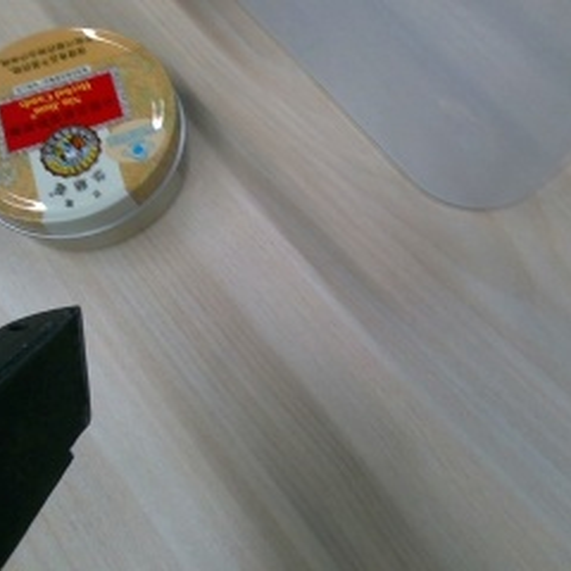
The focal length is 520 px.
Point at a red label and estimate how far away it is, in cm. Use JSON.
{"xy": [79, 103], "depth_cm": 15.8}
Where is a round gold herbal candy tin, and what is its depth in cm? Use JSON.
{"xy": [65, 132], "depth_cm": 15.5}
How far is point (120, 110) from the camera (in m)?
0.157
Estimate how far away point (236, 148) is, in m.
0.180
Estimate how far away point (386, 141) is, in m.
0.180
